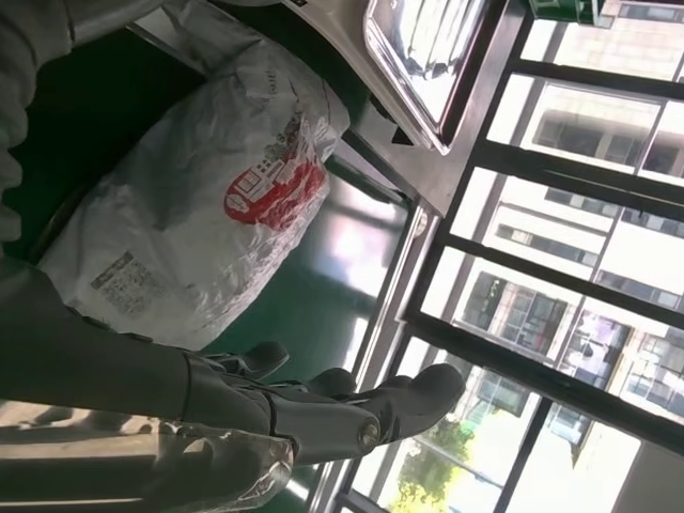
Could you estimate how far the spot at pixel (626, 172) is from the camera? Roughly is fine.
9 ft
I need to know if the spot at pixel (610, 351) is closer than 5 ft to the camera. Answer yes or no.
No
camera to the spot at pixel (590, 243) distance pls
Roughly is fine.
9 ft
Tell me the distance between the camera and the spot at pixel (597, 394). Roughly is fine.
9 ft
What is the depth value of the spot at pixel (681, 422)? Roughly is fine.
8 ft
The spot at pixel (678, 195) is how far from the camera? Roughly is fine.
9 ft
